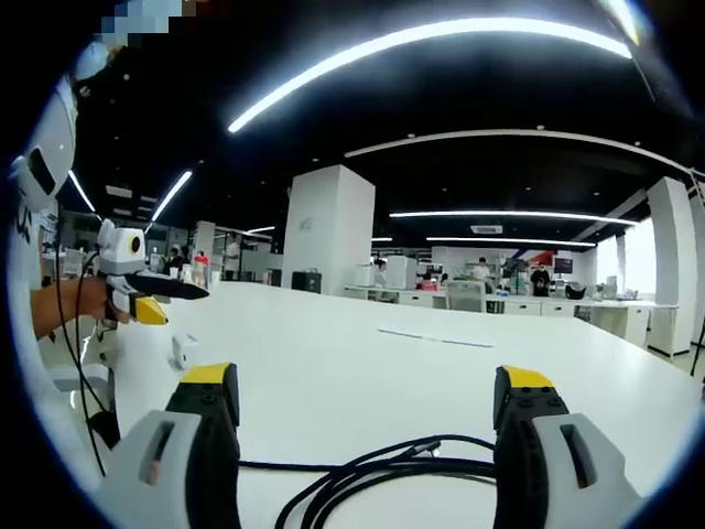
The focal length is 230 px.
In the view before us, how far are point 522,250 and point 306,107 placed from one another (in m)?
5.58

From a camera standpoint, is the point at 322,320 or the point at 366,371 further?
the point at 322,320

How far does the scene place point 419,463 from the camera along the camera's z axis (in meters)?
0.12

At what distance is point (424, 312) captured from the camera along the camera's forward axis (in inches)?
39.43

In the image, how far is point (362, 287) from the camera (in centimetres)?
307.6

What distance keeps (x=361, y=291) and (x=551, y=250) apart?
494.7cm

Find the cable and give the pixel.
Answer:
(381, 472)

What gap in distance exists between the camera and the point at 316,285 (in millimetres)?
3213

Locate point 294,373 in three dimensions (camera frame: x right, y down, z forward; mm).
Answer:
(-98, 144, 288)

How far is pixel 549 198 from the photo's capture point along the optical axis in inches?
135.44

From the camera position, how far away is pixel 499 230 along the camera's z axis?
4.59m

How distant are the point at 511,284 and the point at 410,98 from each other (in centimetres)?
488.4

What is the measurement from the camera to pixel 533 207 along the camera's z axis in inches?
156.66

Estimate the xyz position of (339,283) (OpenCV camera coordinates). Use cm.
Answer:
(-38.8, 22.4, 344.5)

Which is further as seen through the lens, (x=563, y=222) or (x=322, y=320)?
(x=563, y=222)

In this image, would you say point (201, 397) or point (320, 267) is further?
point (320, 267)

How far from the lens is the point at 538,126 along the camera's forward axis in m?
1.74

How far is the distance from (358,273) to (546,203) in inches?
163.11
